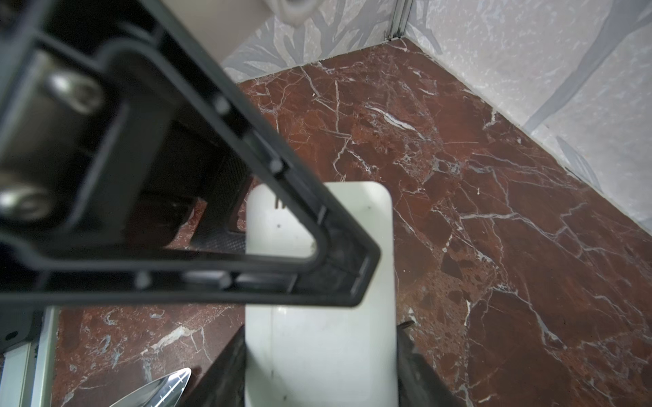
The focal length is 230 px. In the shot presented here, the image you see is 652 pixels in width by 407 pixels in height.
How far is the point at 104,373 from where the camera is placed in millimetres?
232

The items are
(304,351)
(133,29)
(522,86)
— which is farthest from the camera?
(522,86)

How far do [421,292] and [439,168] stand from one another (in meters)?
0.190

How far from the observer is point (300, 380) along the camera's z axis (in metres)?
0.076

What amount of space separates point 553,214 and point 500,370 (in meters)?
0.221

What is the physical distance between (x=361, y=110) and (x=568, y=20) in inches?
12.33

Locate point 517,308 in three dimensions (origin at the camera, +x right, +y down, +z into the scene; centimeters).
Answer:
(22.8, 11.0, 26.1)

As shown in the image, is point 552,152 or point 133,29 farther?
point 552,152

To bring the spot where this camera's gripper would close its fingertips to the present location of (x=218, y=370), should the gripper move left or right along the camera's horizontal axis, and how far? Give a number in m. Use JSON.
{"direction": "left", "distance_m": 0.029}

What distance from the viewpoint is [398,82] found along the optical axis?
469 millimetres

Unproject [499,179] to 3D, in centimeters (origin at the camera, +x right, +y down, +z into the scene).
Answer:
(27.8, -3.7, 35.0)

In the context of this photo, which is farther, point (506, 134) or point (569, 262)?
point (506, 134)

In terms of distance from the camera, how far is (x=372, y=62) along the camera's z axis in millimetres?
504

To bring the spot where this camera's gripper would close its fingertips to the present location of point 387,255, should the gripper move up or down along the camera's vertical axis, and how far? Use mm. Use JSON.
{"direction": "up", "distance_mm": 34}

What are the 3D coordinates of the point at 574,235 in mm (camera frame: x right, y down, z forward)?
(341, 38, 305)

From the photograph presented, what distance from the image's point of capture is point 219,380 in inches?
2.61

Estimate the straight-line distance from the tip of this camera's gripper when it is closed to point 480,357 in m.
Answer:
0.244

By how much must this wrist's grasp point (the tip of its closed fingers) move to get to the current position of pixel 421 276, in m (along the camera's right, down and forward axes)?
(0.127, 0.030, 0.185)

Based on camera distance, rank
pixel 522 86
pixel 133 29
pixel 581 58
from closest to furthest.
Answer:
pixel 133 29 < pixel 581 58 < pixel 522 86

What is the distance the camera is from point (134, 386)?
0.226 meters

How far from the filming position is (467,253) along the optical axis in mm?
293

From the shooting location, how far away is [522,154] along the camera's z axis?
37.6 cm

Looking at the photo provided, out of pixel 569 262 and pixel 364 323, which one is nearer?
pixel 364 323

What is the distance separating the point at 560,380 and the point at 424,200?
21.6 cm

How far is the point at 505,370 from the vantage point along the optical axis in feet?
0.765

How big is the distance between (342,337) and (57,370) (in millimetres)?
335

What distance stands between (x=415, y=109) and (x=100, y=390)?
1.832ft
